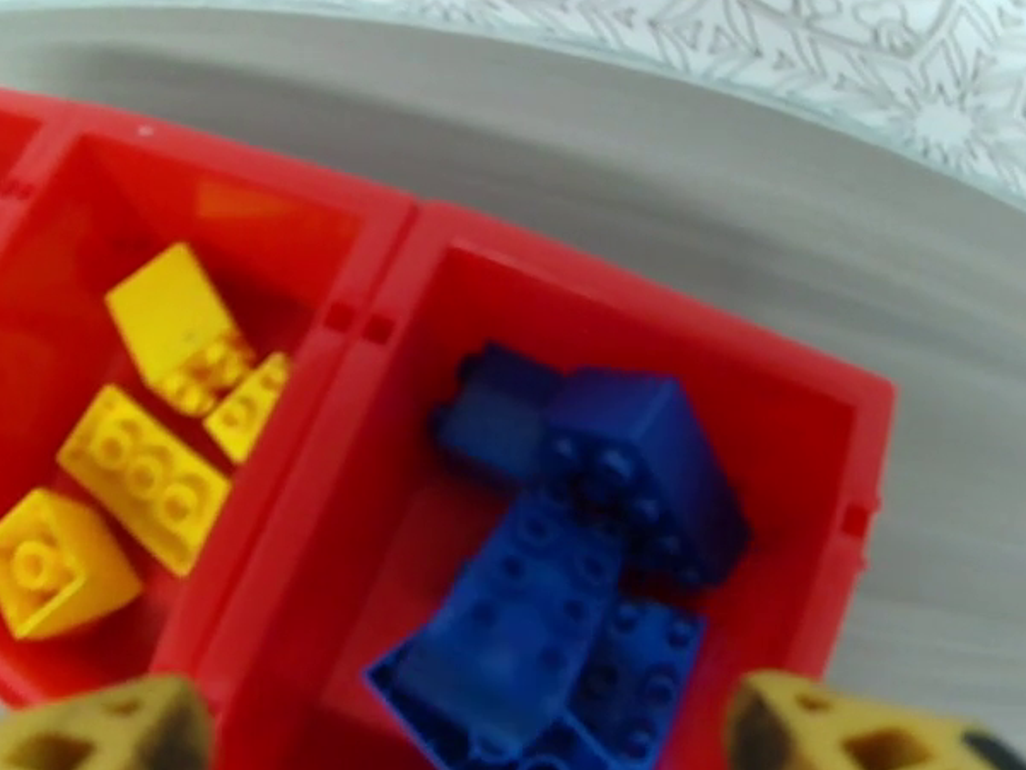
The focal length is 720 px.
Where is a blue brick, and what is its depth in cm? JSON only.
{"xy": [630, 458], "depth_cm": 15.8}
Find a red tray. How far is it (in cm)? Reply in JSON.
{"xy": [28, 243], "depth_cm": 17.6}
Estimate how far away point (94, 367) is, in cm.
22.7
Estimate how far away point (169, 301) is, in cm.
20.7
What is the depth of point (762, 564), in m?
0.17
